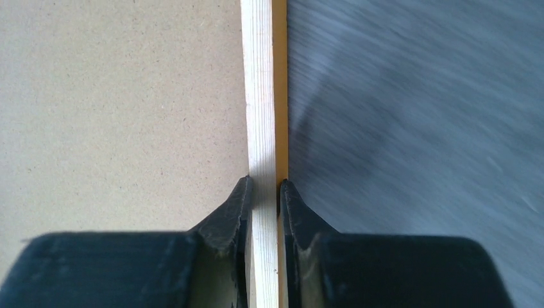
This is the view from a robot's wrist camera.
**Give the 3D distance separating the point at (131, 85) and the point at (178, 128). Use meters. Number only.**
0.044

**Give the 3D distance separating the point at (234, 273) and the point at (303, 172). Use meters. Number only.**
0.095

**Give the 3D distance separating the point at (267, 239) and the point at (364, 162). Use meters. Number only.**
0.071

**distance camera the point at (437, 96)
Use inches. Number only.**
4.6

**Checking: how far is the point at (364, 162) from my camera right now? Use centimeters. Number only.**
13.7

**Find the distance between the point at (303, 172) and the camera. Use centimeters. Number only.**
15.1

